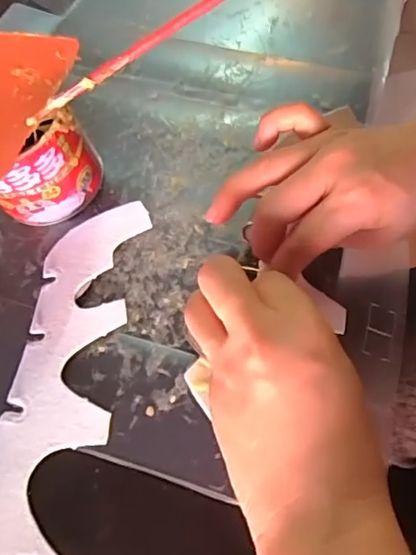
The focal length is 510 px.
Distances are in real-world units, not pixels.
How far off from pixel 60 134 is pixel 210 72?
133 mm

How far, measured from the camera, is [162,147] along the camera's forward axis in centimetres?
34.4

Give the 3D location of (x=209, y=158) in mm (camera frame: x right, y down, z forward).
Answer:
(2, -81, 334)

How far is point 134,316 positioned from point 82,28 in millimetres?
243

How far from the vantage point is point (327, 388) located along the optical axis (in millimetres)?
211

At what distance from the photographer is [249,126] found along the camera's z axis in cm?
33.9

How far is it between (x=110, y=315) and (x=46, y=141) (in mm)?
101

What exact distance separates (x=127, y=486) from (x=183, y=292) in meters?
0.094

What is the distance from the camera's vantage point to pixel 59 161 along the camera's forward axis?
11.55 inches

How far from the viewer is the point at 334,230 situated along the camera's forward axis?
0.250 m

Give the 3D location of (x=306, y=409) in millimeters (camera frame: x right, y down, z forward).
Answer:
(40, 47, 209)

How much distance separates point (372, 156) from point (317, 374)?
0.112m

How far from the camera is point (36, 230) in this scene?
0.340m

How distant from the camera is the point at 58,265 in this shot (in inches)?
12.72

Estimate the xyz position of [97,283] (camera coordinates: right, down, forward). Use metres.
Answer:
(-0.061, -0.002, 0.318)

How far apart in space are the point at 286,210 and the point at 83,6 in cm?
27.6

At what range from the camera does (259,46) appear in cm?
36.7

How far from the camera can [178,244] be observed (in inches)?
12.58
